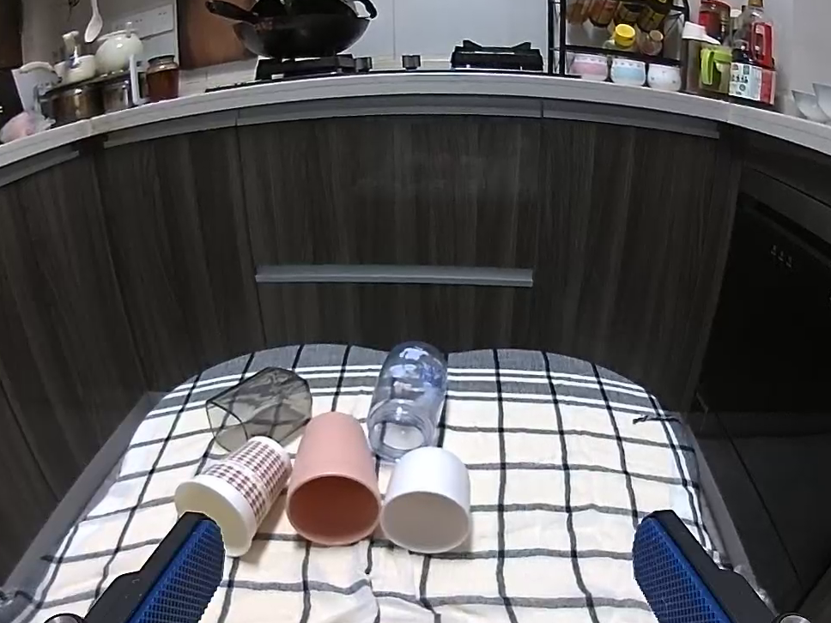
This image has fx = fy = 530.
Estimate the width of the pink cup at 331,493: is it above 3 centimeters? Answer: yes
With the gripper camera view in mind, would the white cup at 427,509 be narrower than 10 centimeters? Answer: yes
Tell me the move, in the camera's own directions (left/right, up/down, forward/back), that brings the pink cup at 331,493 to where the white cup at 427,509 is. Answer: 7.7 centimeters right, 0.2 centimeters down, 3.6 centimeters back
